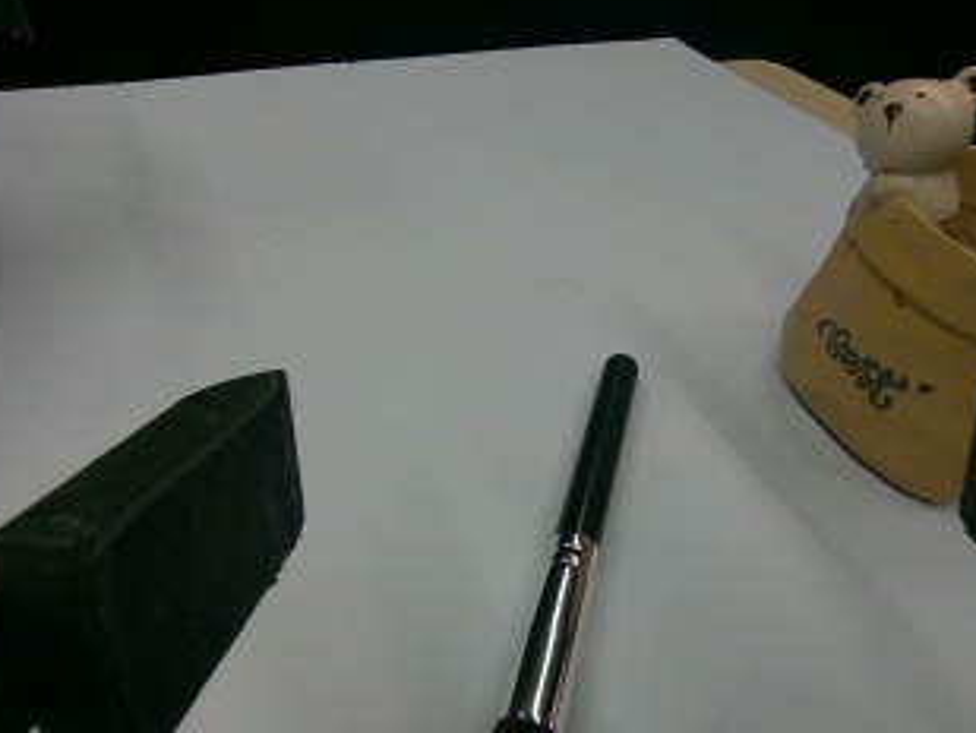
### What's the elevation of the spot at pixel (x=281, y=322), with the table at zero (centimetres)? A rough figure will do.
about 0 centimetres

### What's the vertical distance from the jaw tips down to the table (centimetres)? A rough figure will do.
about 8 centimetres

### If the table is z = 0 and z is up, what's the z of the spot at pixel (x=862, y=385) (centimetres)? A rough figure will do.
about 3 centimetres

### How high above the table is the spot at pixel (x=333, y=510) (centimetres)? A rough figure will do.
about 0 centimetres

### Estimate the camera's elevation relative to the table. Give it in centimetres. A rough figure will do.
about 15 centimetres

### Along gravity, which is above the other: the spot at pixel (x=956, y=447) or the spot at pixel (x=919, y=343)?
the spot at pixel (x=919, y=343)

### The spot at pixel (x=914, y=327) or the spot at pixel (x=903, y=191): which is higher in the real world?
the spot at pixel (x=903, y=191)

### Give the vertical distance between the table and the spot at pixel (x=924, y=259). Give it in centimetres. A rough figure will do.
about 7 centimetres

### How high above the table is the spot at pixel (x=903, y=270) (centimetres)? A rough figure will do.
about 6 centimetres

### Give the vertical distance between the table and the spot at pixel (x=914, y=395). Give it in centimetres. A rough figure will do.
about 3 centimetres

